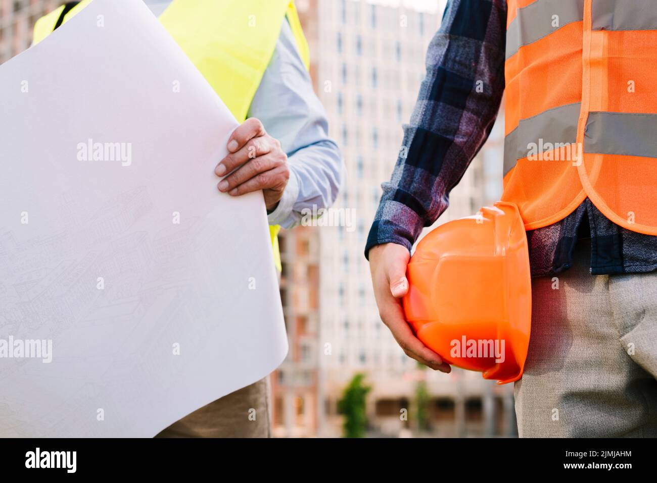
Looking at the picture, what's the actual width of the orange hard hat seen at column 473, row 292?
0.22 meters
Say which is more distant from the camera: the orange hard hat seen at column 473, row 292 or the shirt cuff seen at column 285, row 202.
the shirt cuff
